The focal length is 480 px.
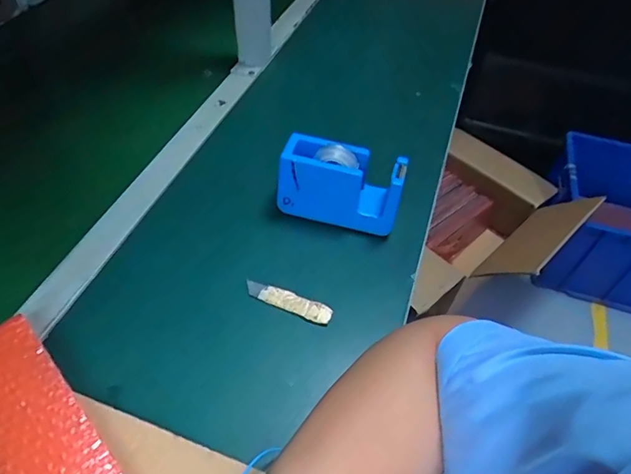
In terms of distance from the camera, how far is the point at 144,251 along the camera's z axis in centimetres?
49.2

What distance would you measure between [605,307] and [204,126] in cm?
133.6

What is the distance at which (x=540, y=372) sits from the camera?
0.928 ft

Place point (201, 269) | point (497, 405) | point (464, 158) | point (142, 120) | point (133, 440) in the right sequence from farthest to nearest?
point (464, 158) > point (142, 120) > point (201, 269) > point (133, 440) > point (497, 405)

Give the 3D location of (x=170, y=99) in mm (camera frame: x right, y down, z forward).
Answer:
(-225, -213, 739)

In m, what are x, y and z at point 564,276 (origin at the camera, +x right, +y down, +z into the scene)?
(0.716, 0.114, 1.370)

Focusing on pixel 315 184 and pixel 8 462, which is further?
pixel 315 184

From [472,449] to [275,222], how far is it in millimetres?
307

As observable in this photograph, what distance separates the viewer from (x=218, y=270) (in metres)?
0.479

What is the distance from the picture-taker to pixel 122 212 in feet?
1.744

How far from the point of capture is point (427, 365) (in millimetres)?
349

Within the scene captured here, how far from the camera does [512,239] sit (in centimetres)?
128.1

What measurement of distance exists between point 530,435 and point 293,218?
0.329 metres

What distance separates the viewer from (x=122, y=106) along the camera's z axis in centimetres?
76.7

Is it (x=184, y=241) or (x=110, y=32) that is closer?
(x=184, y=241)

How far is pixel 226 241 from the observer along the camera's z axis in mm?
510

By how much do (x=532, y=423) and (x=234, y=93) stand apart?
0.577 metres

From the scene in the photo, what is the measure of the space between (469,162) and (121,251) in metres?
1.135

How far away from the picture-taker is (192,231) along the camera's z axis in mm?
517

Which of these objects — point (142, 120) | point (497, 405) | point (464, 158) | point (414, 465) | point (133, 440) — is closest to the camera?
point (497, 405)

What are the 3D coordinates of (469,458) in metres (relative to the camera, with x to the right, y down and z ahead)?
(0.098, 0.140, 0.302)

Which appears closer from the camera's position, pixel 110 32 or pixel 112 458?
pixel 112 458

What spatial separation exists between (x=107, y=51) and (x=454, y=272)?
0.826 m
